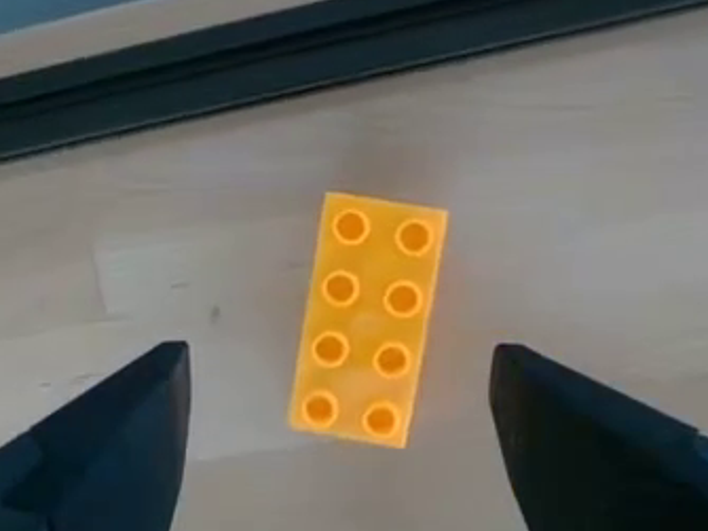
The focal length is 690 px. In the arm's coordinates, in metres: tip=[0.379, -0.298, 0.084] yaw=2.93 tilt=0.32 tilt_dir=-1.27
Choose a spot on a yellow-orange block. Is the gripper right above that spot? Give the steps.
Yellow-orange block: pixel (379, 242)
Where the gripper would land: (367, 298)
Offset right in the picture ≈ 0.003 m
Offset up in the picture ≈ 0.015 m
Picture right, in the arm's axes = (cos(yaw), sin(yaw)) = (cos(2.93), sin(2.93)) = (-0.978, 0.210)
Picture up, in the arm's axes = (-sin(yaw), cos(yaw)) = (-0.210, -0.978)
Move = offset right * picture right + offset up * picture up = 0.003 * (-0.978, 0.210) + 0.015 * (-0.210, -0.978) = (-0.006, -0.014) m
New position = tip + move = (0.379, -0.298) + (-0.006, -0.014) = (0.373, -0.312) m
Length of the move = sqrt((-0.006)^2 + (-0.014)^2) = 0.015 m
Lined up (within 0.02 m)? 0.015 < 0.02, so yes
